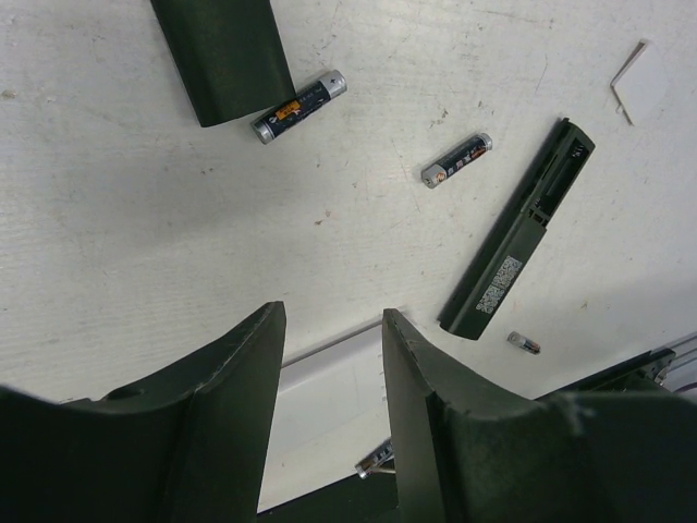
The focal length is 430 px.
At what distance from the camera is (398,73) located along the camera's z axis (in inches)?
7.72

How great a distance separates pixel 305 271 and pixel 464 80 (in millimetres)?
126

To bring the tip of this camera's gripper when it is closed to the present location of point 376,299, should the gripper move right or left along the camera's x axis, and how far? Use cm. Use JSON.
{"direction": "right", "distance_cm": 2.3}

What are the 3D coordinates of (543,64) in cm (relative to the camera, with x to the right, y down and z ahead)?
(11.0, -11.2, 23.5)

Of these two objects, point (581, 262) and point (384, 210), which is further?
point (581, 262)

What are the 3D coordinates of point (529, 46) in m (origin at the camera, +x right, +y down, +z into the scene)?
(0.097, -0.117, 0.225)

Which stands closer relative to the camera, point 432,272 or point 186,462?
point 186,462

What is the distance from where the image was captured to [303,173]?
19.6cm

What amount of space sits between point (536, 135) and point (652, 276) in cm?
27.3

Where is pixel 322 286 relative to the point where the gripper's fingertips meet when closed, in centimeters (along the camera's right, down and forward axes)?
(-0.8, -0.7, 8.2)

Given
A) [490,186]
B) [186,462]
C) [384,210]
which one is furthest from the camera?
[490,186]

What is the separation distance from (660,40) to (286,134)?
0.260 m

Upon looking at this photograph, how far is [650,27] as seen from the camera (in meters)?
0.263

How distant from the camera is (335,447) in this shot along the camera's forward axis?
303mm

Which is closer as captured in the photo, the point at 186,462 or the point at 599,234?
the point at 186,462

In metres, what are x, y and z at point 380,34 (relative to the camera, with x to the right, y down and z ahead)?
(0.015, -0.100, 0.184)

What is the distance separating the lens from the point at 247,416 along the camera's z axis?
10.1cm

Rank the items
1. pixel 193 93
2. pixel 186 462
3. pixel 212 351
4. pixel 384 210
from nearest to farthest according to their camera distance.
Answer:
pixel 186 462 < pixel 212 351 < pixel 193 93 < pixel 384 210

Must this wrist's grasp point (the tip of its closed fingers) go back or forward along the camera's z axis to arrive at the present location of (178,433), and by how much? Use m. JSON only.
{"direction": "back", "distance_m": 0.088}

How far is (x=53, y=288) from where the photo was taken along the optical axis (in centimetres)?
16.7

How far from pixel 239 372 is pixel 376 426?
24.5 centimetres

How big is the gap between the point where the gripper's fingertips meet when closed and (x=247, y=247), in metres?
0.070

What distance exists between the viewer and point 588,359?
17.50 inches

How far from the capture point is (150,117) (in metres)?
0.157

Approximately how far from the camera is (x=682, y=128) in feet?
1.085

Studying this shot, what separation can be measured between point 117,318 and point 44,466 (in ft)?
0.530

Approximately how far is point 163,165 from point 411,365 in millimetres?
128
